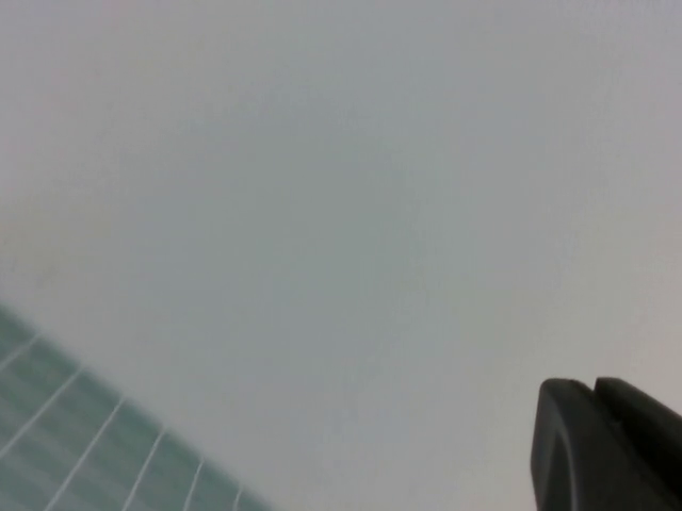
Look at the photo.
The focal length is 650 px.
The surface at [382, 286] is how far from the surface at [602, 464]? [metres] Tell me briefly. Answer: About 0.357 m, straight-line.
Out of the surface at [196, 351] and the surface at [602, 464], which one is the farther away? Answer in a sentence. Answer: My answer is the surface at [196, 351].
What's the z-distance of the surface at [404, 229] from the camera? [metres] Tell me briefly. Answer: About 0.423 m from the camera.
